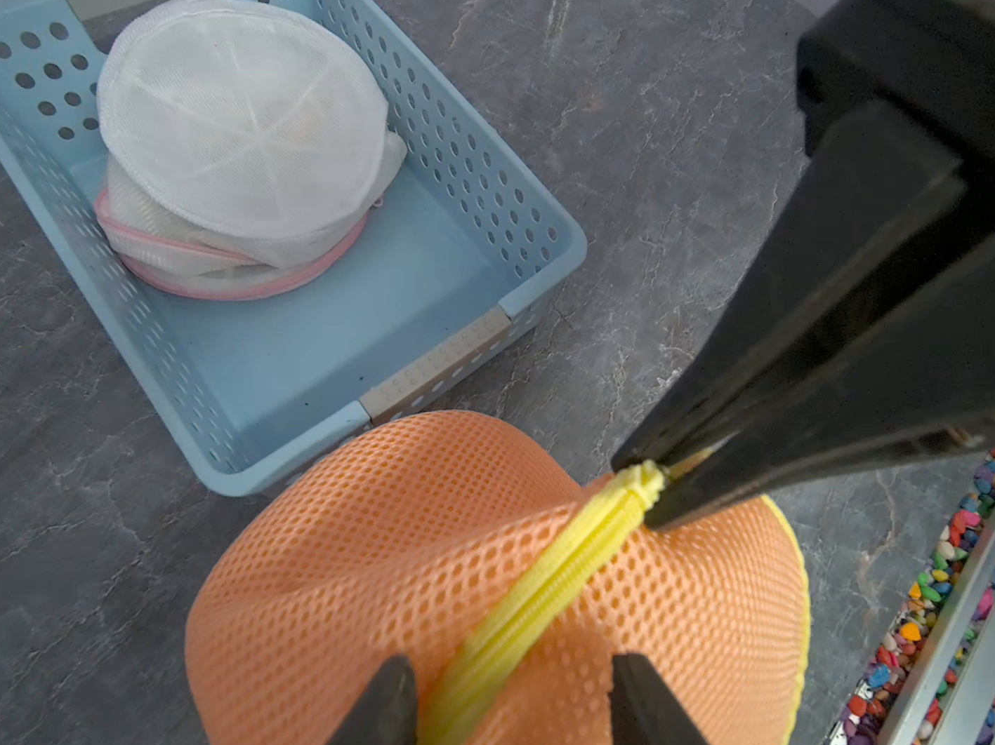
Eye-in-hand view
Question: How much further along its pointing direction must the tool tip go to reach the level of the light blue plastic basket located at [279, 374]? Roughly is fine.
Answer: 20 centimeters

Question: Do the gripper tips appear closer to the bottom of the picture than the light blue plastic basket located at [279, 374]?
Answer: yes

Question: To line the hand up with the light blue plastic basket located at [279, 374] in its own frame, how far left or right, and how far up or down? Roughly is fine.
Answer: left 14 centimeters; down 2 centimeters

